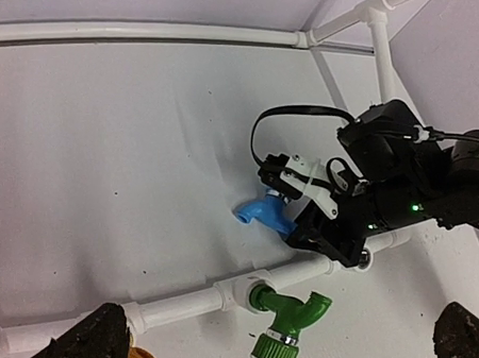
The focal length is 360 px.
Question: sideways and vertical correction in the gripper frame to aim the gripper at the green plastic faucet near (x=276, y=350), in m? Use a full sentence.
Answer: The in-plane displacement from the gripper axis to the green plastic faucet near (x=276, y=350) amounts to 0.008 metres left and 0.187 metres down.

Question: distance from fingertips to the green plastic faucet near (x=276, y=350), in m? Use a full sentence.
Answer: The Euclidean distance from the gripper fingertips to the green plastic faucet near (x=276, y=350) is 0.216 metres.

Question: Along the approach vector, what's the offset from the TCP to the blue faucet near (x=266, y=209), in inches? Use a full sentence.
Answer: The forward offset of the blue faucet near (x=266, y=209) from the gripper's fingertips along the approach axis is 12.2 inches.

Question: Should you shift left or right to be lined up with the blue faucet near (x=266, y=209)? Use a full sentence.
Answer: For alignment with the blue faucet near (x=266, y=209), the direction of travel is left.

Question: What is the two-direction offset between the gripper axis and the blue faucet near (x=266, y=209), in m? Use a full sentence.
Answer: To line the gripper up with the blue faucet near (x=266, y=209) in its own frame, it should move 0.024 metres left and 0.184 metres down.

